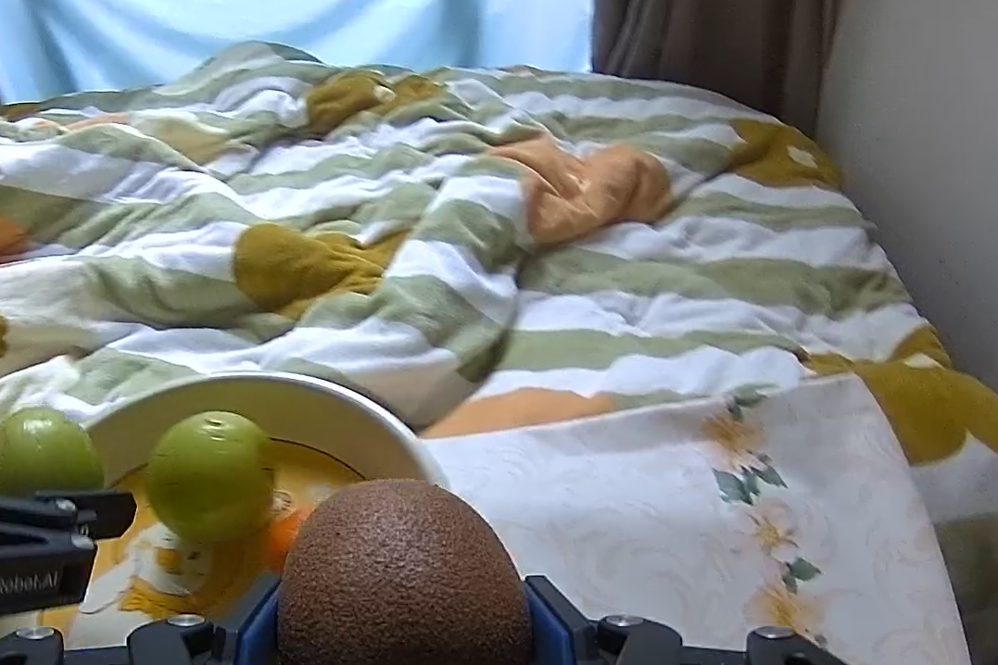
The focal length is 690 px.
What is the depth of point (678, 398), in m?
0.499
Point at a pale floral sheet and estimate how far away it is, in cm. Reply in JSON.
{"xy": [624, 505], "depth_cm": 28.7}
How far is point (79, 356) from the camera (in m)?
0.658
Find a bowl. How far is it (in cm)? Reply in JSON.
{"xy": [331, 438], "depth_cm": 29.9}
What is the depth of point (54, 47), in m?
1.227
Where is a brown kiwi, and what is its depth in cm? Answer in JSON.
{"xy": [402, 614], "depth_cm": 10.5}
